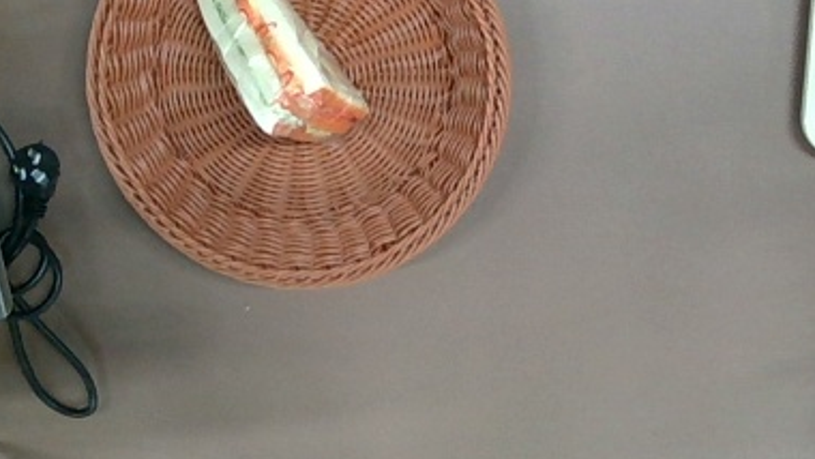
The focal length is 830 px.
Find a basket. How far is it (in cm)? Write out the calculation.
Location: (161, 189)
Endpoints: (86, 76), (511, 76)
Span in the image = 511 - 86 = 425 px
Real span: about 29.5 cm
Depth = focal length * real span / span in the image = 830 * 29.5 / 425 = 57.6 cm
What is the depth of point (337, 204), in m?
0.626
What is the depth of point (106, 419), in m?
0.681
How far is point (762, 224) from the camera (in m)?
0.645
